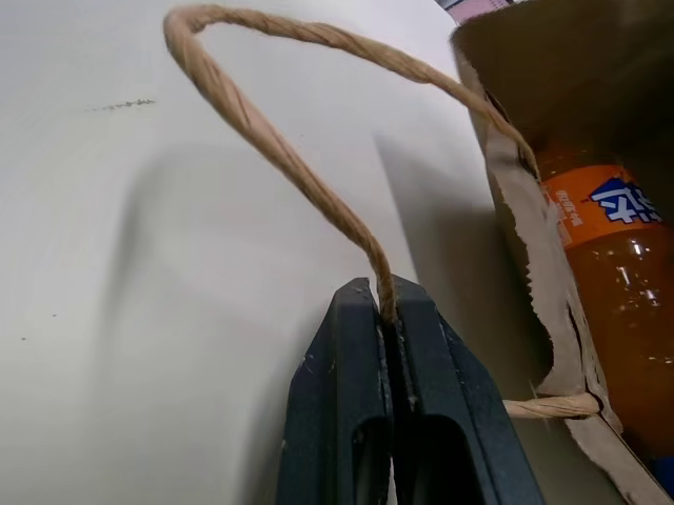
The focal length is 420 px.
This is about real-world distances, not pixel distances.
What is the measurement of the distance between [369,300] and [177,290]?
0.042 meters

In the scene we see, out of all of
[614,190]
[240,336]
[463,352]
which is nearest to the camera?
[463,352]

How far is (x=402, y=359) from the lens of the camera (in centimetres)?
6.6

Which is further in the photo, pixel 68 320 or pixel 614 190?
pixel 614 190

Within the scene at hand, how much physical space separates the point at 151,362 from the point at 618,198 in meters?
0.193

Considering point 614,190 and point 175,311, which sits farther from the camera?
point 614,190

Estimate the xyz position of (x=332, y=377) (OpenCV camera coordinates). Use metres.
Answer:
(0.000, 0.019, 0.063)

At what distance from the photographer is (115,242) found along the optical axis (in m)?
0.086

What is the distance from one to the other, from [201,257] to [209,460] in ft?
0.142

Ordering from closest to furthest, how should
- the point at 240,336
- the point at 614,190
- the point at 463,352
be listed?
the point at 463,352
the point at 240,336
the point at 614,190

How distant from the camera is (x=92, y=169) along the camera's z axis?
3.58 inches

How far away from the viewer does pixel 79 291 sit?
78 mm

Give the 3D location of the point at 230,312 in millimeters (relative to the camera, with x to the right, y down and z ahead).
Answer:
(-23, 14, 94)

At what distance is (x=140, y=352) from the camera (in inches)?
3.13

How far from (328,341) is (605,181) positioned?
0.570 ft

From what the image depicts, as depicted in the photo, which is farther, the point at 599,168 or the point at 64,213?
the point at 599,168

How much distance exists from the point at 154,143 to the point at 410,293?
7.3 cm

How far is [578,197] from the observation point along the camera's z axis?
0.183 m

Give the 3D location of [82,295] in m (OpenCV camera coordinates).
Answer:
(-0.047, 0.008, 0.078)

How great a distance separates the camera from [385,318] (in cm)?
7.4

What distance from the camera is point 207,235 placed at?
0.100 m

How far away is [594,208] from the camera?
17.9cm

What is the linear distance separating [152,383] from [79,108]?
0.218ft
